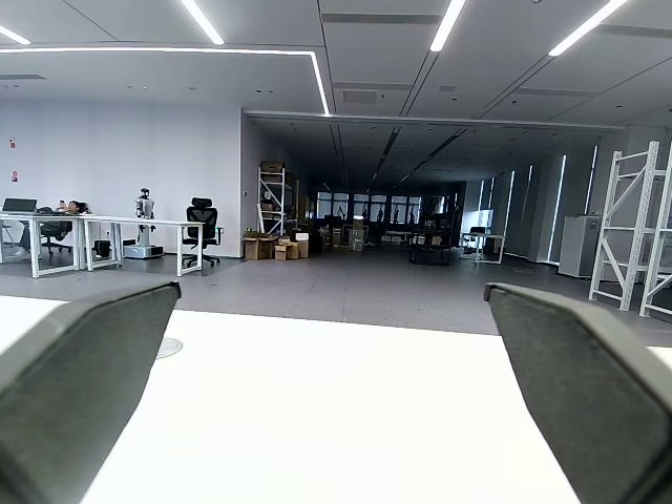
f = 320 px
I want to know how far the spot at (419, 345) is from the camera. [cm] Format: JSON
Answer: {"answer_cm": 39.6}
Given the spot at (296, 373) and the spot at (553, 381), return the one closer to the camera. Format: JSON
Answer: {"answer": "spot at (553, 381)"}
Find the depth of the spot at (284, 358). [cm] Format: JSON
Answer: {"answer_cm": 34.5}
